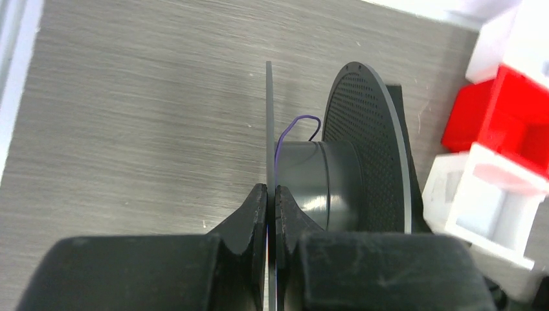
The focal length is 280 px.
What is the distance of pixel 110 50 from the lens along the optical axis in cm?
36.0

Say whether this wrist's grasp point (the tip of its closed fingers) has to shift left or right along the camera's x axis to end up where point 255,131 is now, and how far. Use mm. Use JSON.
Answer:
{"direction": "left", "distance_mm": 24}

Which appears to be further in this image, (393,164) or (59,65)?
(59,65)

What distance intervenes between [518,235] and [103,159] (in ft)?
1.98

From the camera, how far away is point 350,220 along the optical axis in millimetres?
176

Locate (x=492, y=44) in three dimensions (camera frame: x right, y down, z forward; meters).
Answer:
(0.330, -0.170, 0.418)

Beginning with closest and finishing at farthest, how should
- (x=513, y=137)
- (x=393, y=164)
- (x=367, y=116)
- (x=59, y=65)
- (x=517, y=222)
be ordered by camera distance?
(x=393, y=164), (x=367, y=116), (x=59, y=65), (x=517, y=222), (x=513, y=137)

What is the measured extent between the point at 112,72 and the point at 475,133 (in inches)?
19.14

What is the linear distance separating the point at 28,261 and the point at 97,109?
0.20 m

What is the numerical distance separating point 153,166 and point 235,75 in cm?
16.4

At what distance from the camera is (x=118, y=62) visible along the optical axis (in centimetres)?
36.1

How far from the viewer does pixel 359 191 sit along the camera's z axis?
176mm

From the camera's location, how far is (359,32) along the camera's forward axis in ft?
1.40

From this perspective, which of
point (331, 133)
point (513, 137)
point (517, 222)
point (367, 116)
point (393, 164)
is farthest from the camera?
point (513, 137)

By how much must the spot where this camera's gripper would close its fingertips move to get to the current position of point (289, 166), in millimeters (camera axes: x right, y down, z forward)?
(13, -11, 37)

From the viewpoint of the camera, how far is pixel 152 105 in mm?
367

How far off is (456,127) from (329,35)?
237mm

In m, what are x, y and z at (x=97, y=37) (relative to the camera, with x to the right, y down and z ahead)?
(-0.229, -0.154, 0.359)

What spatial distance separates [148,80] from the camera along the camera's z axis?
367 millimetres

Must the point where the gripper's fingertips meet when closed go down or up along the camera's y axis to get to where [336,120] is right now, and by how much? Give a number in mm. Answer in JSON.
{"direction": "up", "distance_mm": 47}

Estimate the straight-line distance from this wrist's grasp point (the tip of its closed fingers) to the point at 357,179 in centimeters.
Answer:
6.3

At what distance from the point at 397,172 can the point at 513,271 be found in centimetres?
48.9

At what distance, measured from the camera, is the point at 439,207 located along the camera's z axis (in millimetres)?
380

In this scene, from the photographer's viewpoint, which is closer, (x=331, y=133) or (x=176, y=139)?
(x=331, y=133)

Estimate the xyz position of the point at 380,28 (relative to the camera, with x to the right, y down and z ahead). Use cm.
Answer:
(16.5, -20.1, 43.3)

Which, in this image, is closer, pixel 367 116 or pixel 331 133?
pixel 367 116

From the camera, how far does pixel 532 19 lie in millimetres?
420
